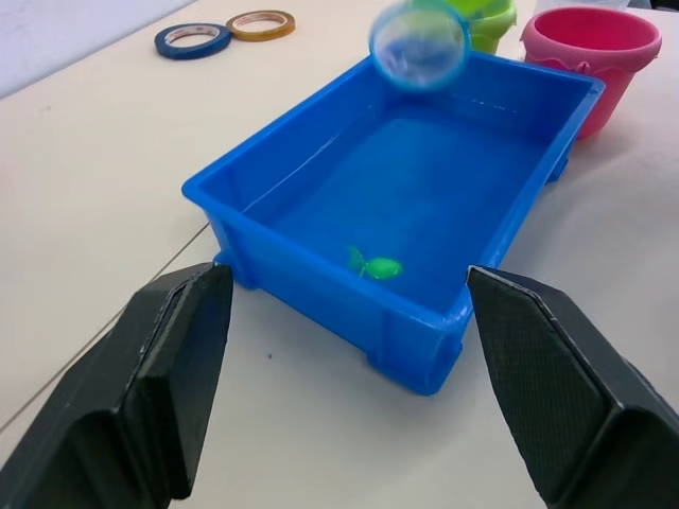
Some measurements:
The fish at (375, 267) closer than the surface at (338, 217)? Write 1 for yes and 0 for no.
1

